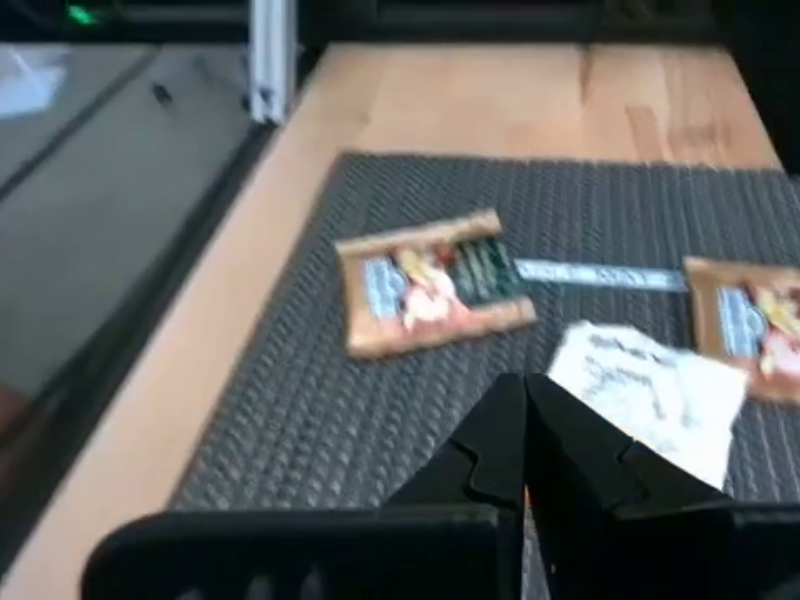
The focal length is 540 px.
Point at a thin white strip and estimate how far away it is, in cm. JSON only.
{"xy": [580, 274], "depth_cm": 23.8}
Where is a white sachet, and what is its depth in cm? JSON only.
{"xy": [662, 390], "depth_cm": 19.3}
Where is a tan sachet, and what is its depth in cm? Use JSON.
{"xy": [792, 324], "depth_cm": 21.3}
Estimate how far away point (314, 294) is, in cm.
23.8
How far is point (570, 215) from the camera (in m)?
0.266
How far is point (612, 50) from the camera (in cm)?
38.0
